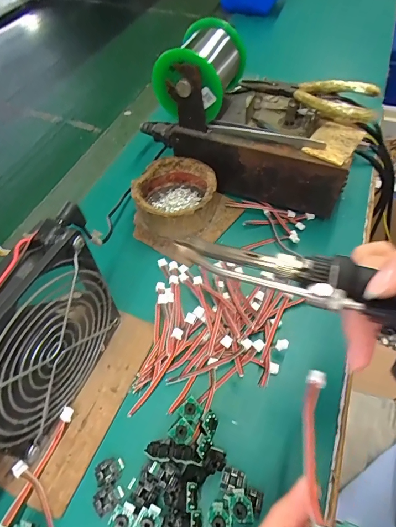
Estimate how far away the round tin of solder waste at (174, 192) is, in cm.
35.6
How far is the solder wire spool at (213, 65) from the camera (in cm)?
33.4
